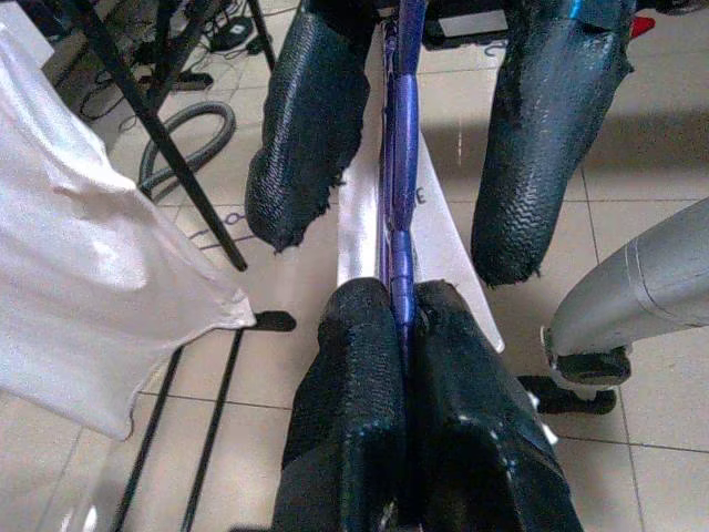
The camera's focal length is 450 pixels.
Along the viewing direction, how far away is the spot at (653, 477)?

30.4 inches.

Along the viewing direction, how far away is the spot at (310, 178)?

4.1 inches.

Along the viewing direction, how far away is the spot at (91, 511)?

35.8 inches.

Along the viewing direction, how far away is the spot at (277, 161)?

3.8 inches.

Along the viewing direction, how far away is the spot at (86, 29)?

24.4 inches.

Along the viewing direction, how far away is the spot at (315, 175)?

4.2 inches.

